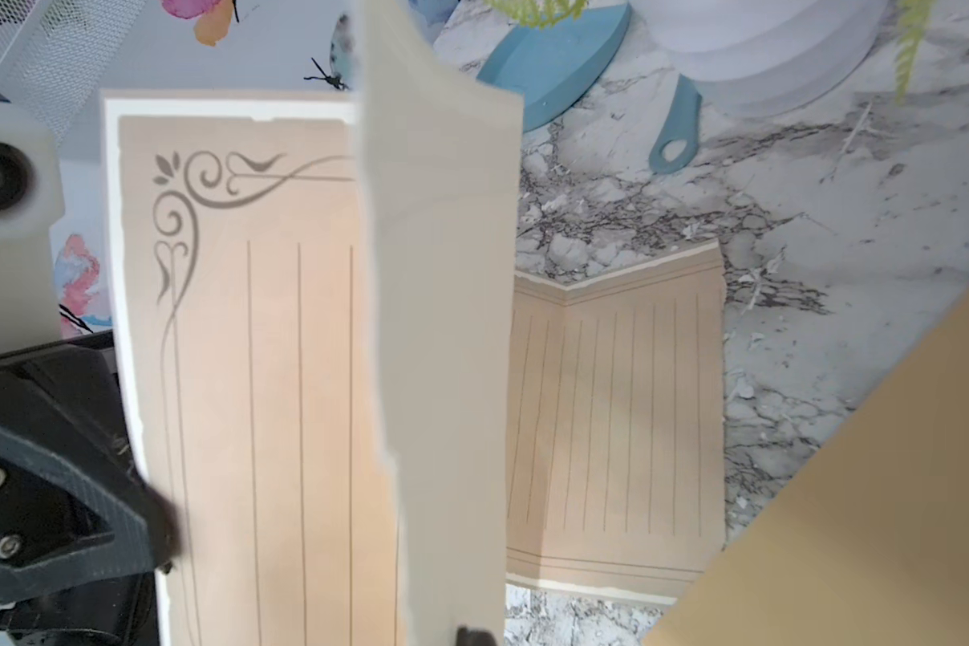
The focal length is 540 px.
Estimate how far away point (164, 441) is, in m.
0.130
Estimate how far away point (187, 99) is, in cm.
11.7
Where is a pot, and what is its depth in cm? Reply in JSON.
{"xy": [762, 20], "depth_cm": 25.4}
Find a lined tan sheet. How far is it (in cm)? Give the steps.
Position in the image: (618, 529)
Edges: (615, 274), (615, 595)
Apparent size = 595 − 274 = 321 px
Physical size ≈ 17.8 cm
Distance from the camera = focal length × physical size / apparent size = 540 × 17.8 / 321 = 29.9 cm
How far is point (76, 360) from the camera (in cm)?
16.5
